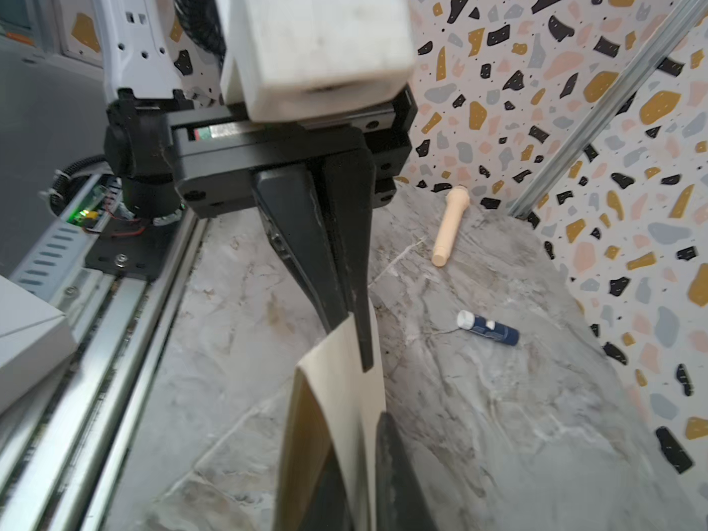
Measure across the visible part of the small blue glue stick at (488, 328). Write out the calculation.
True span ≈ 10.3 cm
Opposite edges: (457, 317), (518, 339)
Span in the image = sqrt((518 - 457)^2 + (339 - 317)^2) = 65 px
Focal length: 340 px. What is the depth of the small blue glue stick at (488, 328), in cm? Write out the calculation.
Distance from the camera = focal length * true span / span in the image = 340 * 10.3 / 65 = 53.9 cm
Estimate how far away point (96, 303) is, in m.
0.34
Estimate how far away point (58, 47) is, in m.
0.56
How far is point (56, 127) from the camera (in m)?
0.46
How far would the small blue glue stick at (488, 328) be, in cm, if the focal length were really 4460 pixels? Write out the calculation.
Distance from the camera = focal length * true span / span in the image = 4460 * 10.3 / 65 = 706.7 cm
